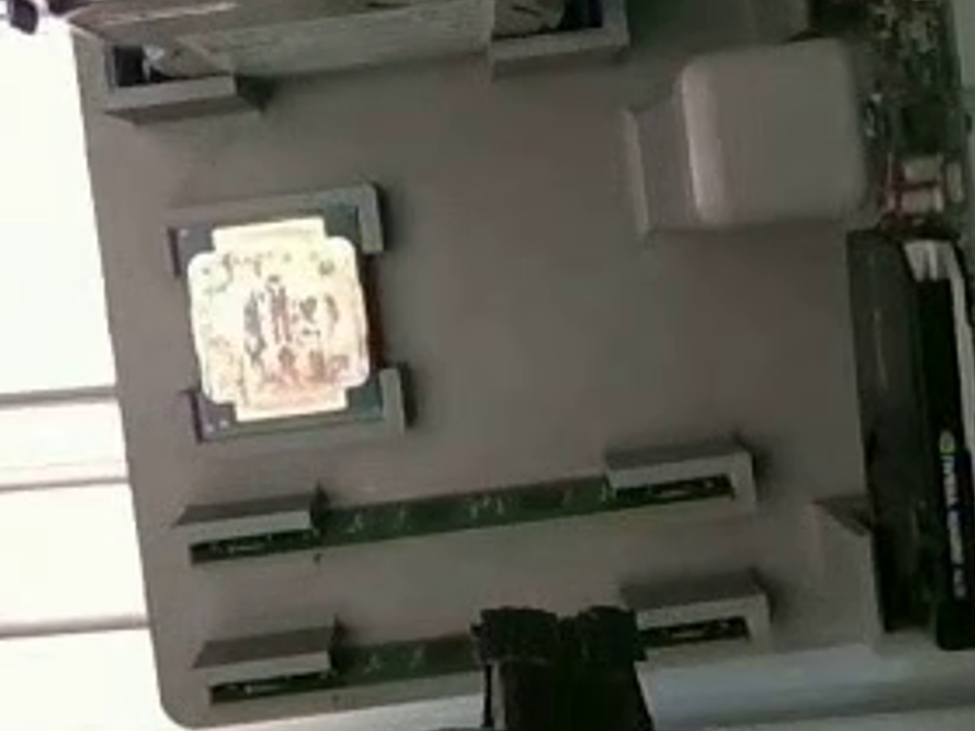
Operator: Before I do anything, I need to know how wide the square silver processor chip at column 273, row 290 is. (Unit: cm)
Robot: 4.5 cm
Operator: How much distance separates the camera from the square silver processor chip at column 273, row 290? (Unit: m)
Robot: 0.346 m
